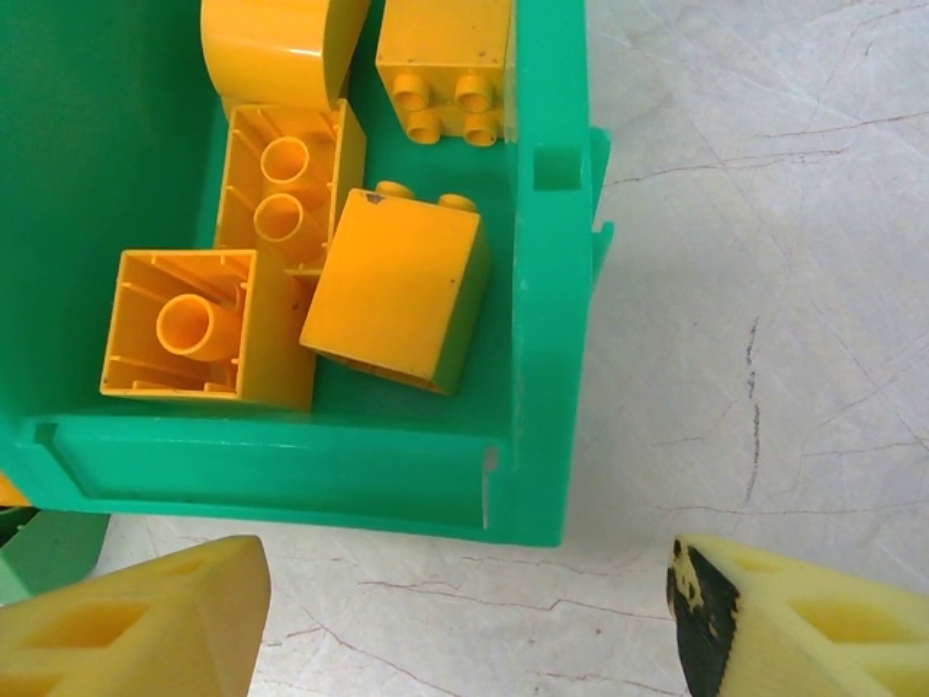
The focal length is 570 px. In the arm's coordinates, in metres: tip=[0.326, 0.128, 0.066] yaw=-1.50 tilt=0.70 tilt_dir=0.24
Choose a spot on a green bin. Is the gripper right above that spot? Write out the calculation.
Green bin: pixel (546, 365)
Going straight down, the gripper lands at: (482, 550)
Error right in the picture ≈ 0.014 m
Error up in the picture ≈ 0.031 m
Picture right, in the arm's axes = (cos(yaw), sin(yaw)) = (cos(-1.50), sin(-1.50)) = (0.071, -0.997)
Picture up, in the arm's axes = (-sin(yaw), cos(yaw)) = (0.997, 0.071)
Move = error right × picture right + error up × picture up = 0.014 × (0.071, -0.997) + 0.031 × (0.997, 0.071) = (0.032, -0.012) m
Goal = tip + move = (0.326, 0.128) + (0.032, -0.012) = (0.358, 0.116) m
Distance to move = √(0.032² + (-0.012)²) = 0.034 m
Lined up (within 0.02 m)? 0.034 ≥ 0.02, so no
